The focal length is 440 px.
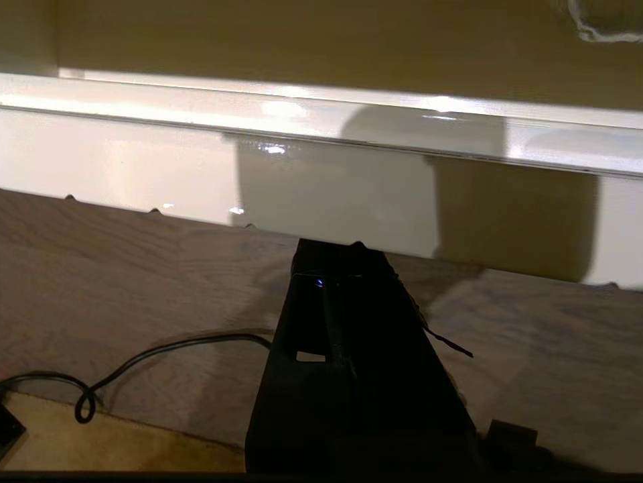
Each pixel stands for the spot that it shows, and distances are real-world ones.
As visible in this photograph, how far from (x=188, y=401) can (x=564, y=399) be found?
47.8 cm

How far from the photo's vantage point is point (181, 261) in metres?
0.567

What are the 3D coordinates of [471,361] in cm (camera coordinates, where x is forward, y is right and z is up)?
(51.1, 17.0, -13.7)

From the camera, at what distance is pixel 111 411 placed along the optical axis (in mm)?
650

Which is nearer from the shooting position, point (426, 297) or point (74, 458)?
point (426, 297)

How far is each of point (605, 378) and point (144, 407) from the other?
23.50 inches

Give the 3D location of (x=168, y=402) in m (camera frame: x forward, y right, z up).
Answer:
(0.624, -0.223, -0.234)

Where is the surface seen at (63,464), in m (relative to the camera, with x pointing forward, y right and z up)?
(0.686, -0.422, -0.365)

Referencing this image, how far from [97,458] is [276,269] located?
0.452 metres

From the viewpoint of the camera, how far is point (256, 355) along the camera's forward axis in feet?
1.895

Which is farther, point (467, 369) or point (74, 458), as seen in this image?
point (74, 458)

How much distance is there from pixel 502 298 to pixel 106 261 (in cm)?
50.7

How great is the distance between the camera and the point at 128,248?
22.84 inches

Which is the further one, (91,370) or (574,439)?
(91,370)

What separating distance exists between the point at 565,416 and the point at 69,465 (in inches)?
28.68

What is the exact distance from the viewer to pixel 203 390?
0.607 m

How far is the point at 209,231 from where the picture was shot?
0.548 metres

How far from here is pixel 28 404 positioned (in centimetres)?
68.0

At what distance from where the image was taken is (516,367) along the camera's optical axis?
1.646 ft

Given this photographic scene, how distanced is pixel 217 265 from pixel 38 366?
0.372 m

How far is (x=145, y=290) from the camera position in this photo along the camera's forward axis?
59.0 centimetres
